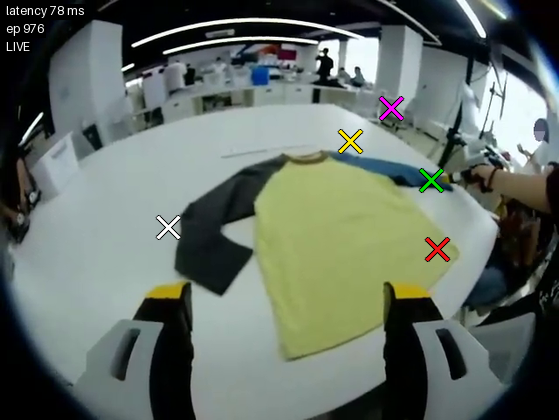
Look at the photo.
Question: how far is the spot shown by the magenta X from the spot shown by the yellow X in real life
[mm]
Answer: About 3241 mm.

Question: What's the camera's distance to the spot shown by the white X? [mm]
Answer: About 293 mm.

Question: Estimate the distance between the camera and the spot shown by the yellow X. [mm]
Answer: Roughly 594 mm.

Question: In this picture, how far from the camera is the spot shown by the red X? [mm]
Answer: Maybe 261 mm.

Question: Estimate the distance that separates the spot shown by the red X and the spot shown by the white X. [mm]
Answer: Roughly 511 mm in a straight line.

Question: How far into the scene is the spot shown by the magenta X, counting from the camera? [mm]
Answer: Somewhere near 2750 mm.

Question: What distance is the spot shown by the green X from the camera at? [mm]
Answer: Roughly 437 mm.

